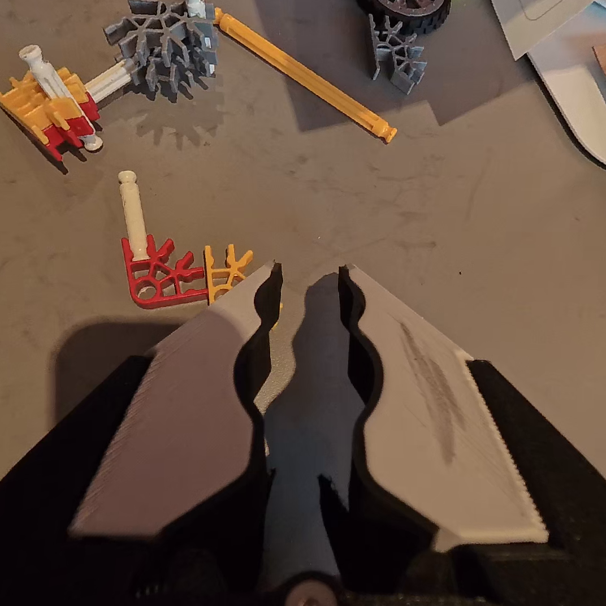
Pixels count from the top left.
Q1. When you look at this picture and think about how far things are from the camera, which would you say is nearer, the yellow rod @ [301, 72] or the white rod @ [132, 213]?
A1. Checking the yellow rod @ [301, 72] against the white rod @ [132, 213], the one with less depth is the white rod.

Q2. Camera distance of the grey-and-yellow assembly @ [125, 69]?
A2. The camera sees the grey-and-yellow assembly @ [125, 69] at a depth of 6.4 in.

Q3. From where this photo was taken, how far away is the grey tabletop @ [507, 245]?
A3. Along the camera's viewing axis, the grey tabletop @ [507, 245] is 7.1 in out.

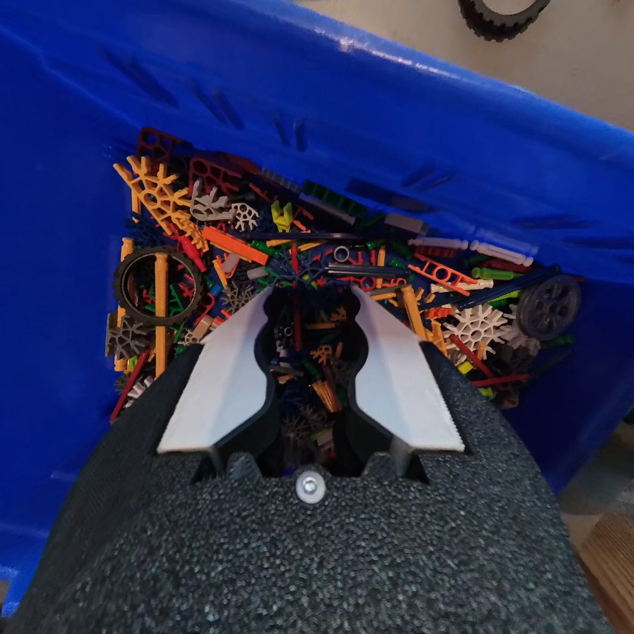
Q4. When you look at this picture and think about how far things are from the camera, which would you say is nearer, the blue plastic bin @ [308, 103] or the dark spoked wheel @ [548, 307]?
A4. Checking the blue plastic bin @ [308, 103] against the dark spoked wheel @ [548, 307], the one with less depth is the blue plastic bin.

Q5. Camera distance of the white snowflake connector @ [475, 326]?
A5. The camera sees the white snowflake connector @ [475, 326] at a depth of 6.3 in.

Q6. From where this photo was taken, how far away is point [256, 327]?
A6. Along the camera's viewing axis, point [256, 327] is 4.0 in out.

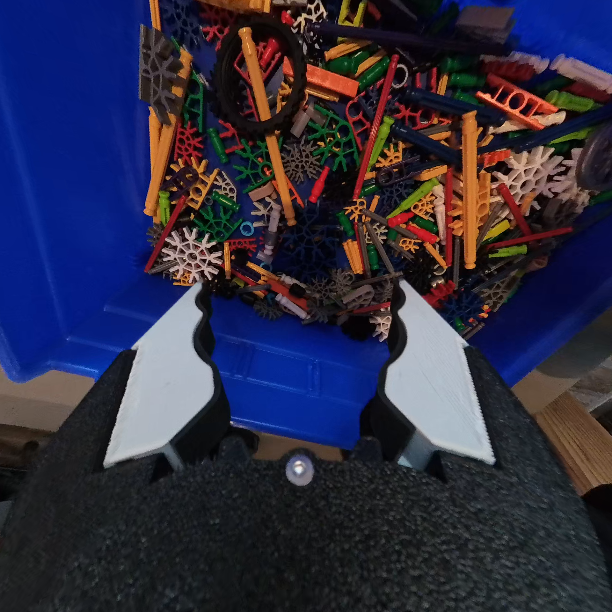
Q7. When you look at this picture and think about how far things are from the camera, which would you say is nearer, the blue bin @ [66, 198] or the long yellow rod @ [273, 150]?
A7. Checking the blue bin @ [66, 198] against the long yellow rod @ [273, 150], the one with less depth is the blue bin.

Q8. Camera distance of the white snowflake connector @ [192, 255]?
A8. The camera sees the white snowflake connector @ [192, 255] at a depth of 7.0 in.

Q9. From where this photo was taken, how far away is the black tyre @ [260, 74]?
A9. Along the camera's viewing axis, the black tyre @ [260, 74] is 4.7 in out.

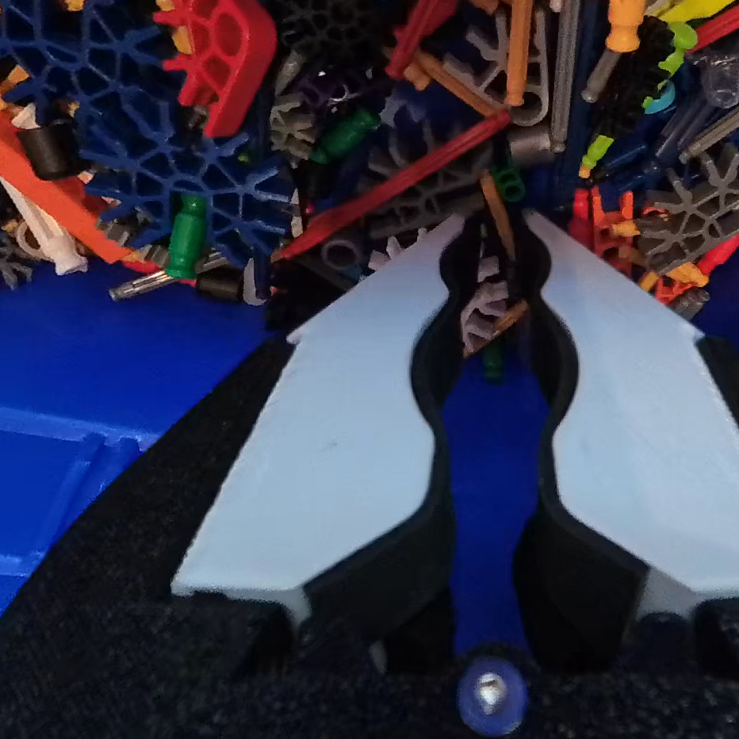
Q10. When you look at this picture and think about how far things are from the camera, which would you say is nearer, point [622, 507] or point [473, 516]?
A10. Checking point [622, 507] against point [473, 516], the one with less depth is point [622, 507].

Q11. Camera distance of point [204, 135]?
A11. The camera sees point [204, 135] at a depth of 4.7 in.

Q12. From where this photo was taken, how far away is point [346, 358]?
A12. Along the camera's viewing axis, point [346, 358] is 3.8 in out.

